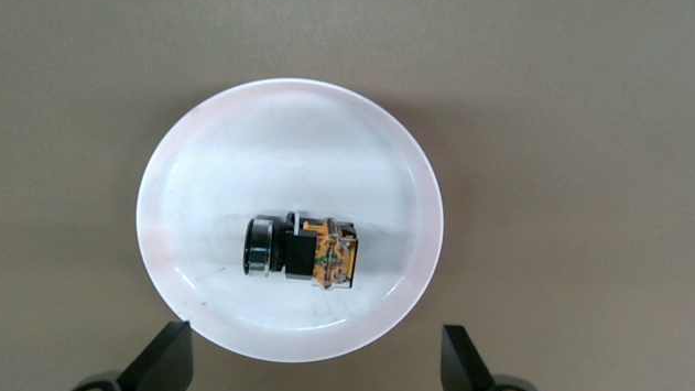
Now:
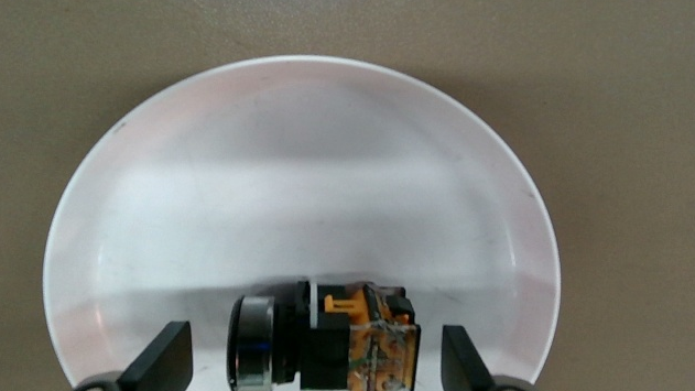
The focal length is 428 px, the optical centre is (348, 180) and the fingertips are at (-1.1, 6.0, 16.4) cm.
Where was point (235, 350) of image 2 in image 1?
[248, 247]
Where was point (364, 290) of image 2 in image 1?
[327, 221]
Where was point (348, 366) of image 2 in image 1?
[314, 261]
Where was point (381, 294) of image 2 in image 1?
[338, 224]
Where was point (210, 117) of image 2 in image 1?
[244, 111]
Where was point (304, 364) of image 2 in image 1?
[288, 258]
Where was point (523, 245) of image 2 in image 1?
[426, 205]
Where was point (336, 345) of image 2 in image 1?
[308, 247]
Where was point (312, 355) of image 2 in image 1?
[293, 253]
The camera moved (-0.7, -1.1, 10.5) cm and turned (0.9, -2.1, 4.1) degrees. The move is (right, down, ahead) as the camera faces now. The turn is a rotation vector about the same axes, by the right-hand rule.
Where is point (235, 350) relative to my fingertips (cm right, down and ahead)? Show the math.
Same point in image 1: (248, 247)
Lens distortion: small
Corrected for the turn = (248, 247) rotated by (-0.9, 2.1, -4.1) degrees = (269, 260)
Disparity in y = 260 − 350 = -90 px
Pixels from centre = 260 − 180 = 80 px
Depth = (focal length × move down − pixels from centre × move ahead) / disparity = (428 × (-1.1) − 80 × 10.5) / (-90) = (-470.8 − 840) / (-90) = -1310.8 / (-90) = 14.6 cm
Right of the camera = (x − centre x) × depth / focal length = (235 − 348) × 14.6 / 428 = -3.9 cm
Down from the camera = (y − centre y) × depth / focal length = (350 − 180) × 14.6 / 428 = 5.8 cm
Offset = (right, down, depth) − fingertips = (-3.9, 5.8, 14.6) − (-1.1, 6.0, 16.4) = (-2.8, -0.2, -1.8) cm
Would the fingertips close on that exact spot? maybe
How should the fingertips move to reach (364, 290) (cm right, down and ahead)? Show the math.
Same point in image 1: (327, 221)
Lens distortion: small
Corrected for the turn = (327, 221) rotated by (-0.9, 2.1, -4.1) degrees = (346, 229)
Disparity in y = 229 − 290 = -61 px
Pixels from centre = 229 − 180 = 49 px
Depth = (focal length × move down − pixels from centre × move ahead) / disparity = (428 × (-1.1) − 49 × 10.5) / (-61) = (-470.8 − 514.5) / (-61) = -985.3 / (-61) = 16.2 cm
Right of the camera = (x − centre x) × depth / focal length = (364 − 348) × 16.2 / 428 = 0.6 cm
Down from the camera = (y − centre y) × depth / focal length = (290 − 180) × 16.2 / 428 = 4.2 cm
Offset = (right, down, depth) − fingertips = (0.6, 4.2, 16.2) − (-1.1, 6.0, 16.4) = (1.7, -1.8, -0.2) cm
Would the fingertips close on that exact spot? no
